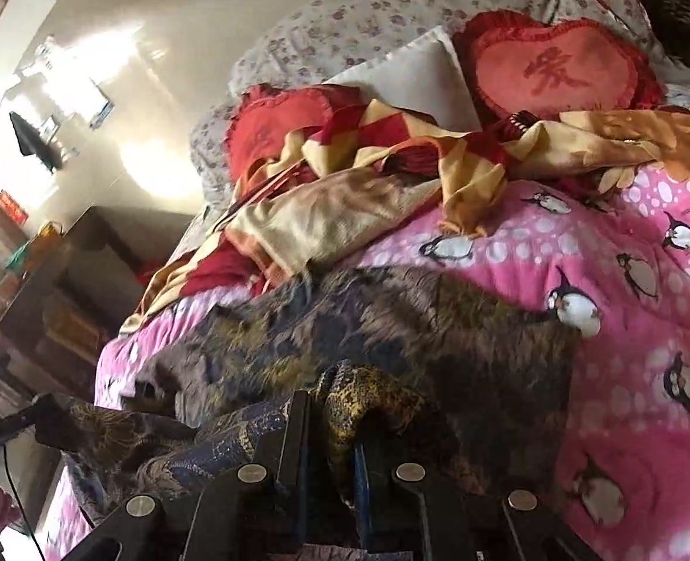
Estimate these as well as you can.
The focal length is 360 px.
Does the surface at (x=268, y=385) fall at a range of less than 6.4 in from the camera? (yes/no)
Answer:
no
From the camera's point of view, which is nearer: the surface at (x=99, y=314) or the surface at (x=446, y=299)? Tell me briefly.
Answer:
The surface at (x=446, y=299) is closer to the camera.
What depth does the camera see the surface at (x=579, y=146) at? Tell me briefly.
Answer:
The camera is 12.5 in from the surface at (x=579, y=146).
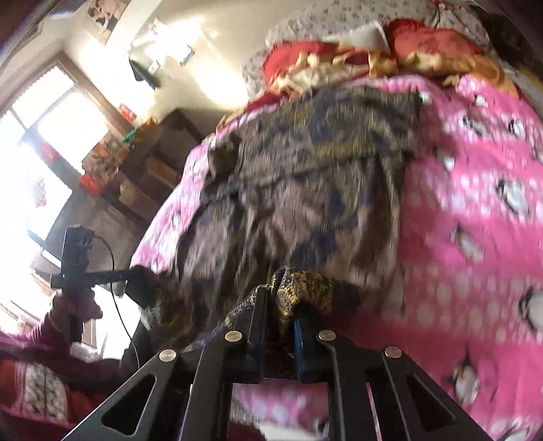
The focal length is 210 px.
Does the surface at (x=401, y=244) fall at a range of less than 4.6 in from the camera? (yes/no)
Answer:
no
From the camera's point of view, which is nearer: the surface at (x=269, y=186) or the surface at (x=190, y=331)? Tell me briefly.
Answer:
The surface at (x=190, y=331) is closer to the camera.
What depth does the camera see the surface at (x=396, y=179) at? Tell me briefly.
Answer:
The camera is 8.8 in from the surface at (x=396, y=179).
